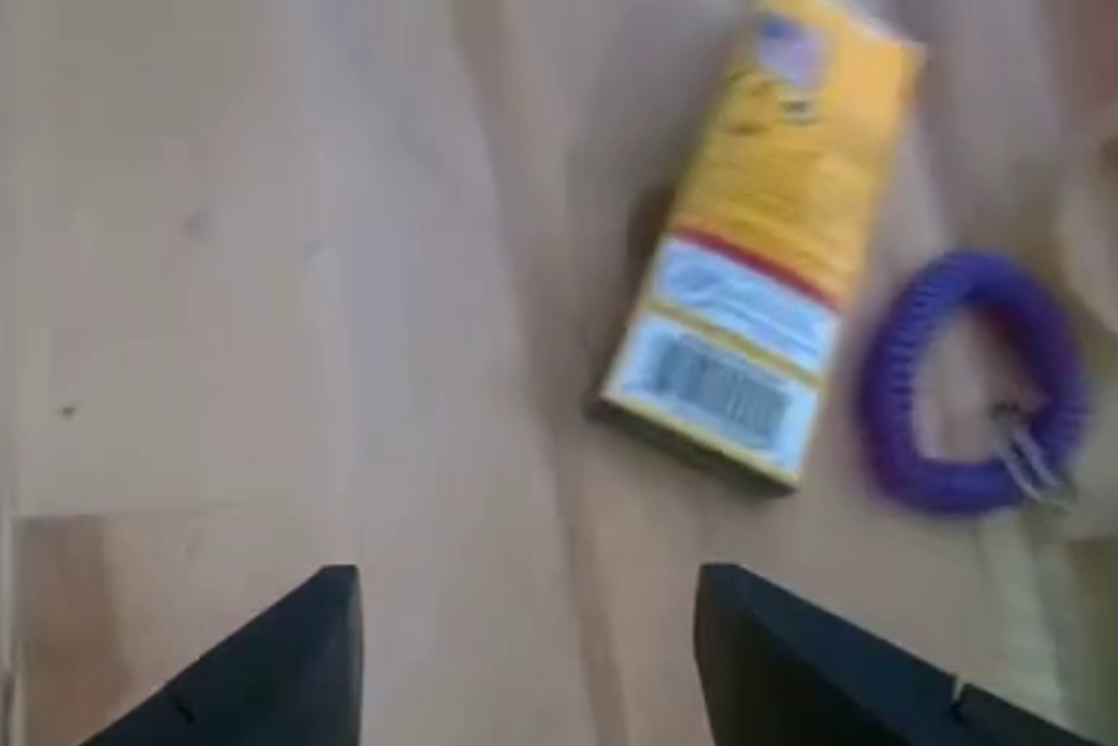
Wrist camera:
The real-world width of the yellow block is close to 4 centimeters.
